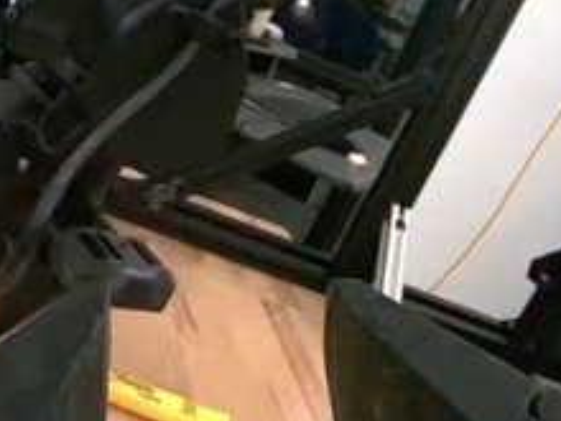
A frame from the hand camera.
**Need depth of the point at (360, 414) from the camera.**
9.4 cm.

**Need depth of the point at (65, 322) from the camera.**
8.9 cm.

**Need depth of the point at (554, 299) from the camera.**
90.4 cm.

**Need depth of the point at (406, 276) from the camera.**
89.3 cm.

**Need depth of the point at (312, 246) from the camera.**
85.7 cm.

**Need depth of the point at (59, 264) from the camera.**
36.1 cm.

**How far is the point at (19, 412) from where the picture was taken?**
6.7 cm.

